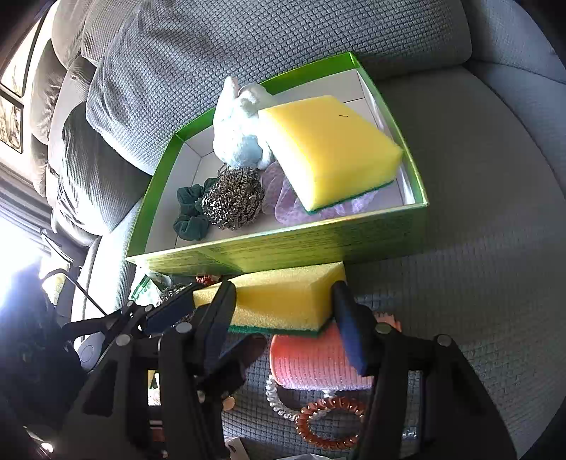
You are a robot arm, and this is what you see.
Estimate how far from the lens the green cardboard box located at 318,243 is. Answer in cm. Return JSON. Answer: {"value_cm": 12.4}
What's the depth to the spot at pixel 167,260? Answer in cm. Return JSON. Answer: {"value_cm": 17.6}
Give the depth of the spot at pixel 387,332 relative to the camera. Answer in cm. Return JSON. Answer: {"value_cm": 7.2}
I want to know how far the spot at pixel 166,174 is from the camera. Answer in cm. Return JSON. Answer: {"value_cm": 26.6}
